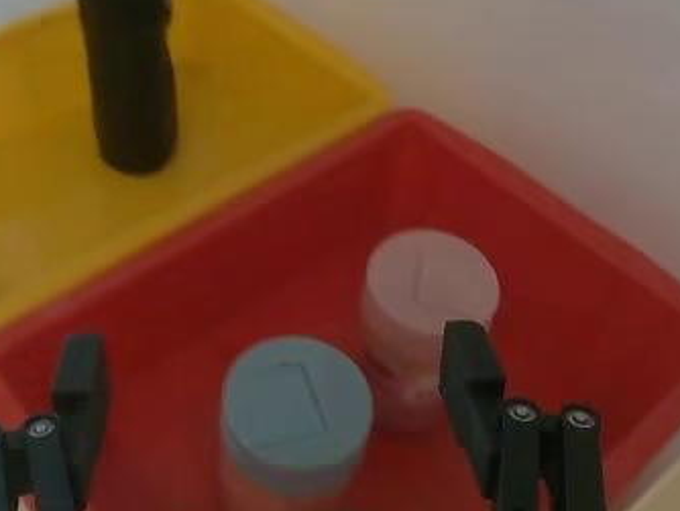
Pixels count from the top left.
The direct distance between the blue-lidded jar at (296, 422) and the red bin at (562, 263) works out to sixteen centimetres.
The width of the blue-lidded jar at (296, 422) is five centimetres.
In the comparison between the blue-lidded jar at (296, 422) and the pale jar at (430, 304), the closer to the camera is the blue-lidded jar.
